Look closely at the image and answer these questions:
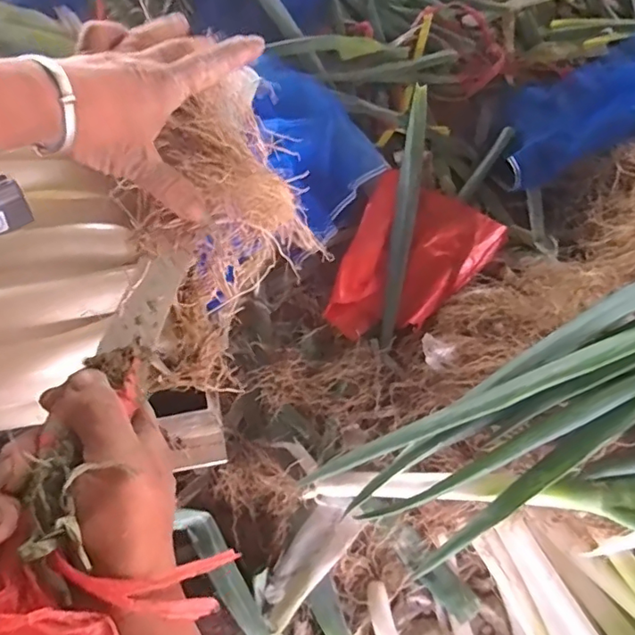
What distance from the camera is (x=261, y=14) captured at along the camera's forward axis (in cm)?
84.5

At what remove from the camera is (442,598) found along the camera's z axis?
24.32 inches

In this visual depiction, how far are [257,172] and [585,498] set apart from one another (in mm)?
414

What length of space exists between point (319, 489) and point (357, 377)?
148 mm

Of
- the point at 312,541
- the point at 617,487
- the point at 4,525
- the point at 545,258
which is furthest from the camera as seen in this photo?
the point at 545,258

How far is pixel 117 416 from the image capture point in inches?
9.87

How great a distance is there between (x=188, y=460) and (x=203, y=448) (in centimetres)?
1.7

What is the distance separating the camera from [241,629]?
0.549 m

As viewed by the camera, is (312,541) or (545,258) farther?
(545,258)

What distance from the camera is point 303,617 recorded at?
574mm

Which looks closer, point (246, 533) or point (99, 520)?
point (99, 520)

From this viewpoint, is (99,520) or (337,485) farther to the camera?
(337,485)

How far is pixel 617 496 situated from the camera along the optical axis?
0.484m

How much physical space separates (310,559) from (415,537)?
127mm

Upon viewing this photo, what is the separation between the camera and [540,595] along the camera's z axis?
0.537 m

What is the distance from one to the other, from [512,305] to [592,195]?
0.234 metres

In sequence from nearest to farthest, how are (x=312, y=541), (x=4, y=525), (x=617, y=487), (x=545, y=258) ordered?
(x=4, y=525)
(x=617, y=487)
(x=312, y=541)
(x=545, y=258)

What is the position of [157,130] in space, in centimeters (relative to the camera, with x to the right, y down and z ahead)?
(-10.4, -12.1, 34.6)

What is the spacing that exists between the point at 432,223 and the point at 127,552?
0.620m

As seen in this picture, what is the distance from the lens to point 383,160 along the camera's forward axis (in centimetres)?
77.0

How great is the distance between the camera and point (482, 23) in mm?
875

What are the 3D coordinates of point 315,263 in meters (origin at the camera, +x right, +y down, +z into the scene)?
(-0.003, -0.076, 0.747)

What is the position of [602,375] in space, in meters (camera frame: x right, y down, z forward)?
(0.259, 0.052, 0.484)
